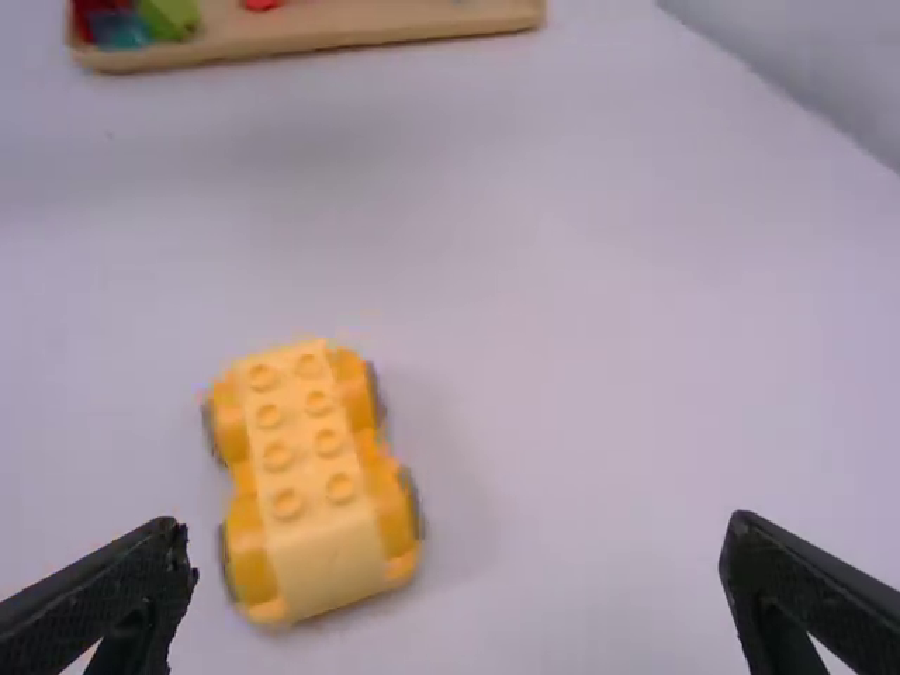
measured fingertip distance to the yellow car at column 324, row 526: 3.3 inches.
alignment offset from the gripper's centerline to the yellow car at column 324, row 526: 1.5 inches left / 1.9 inches down.
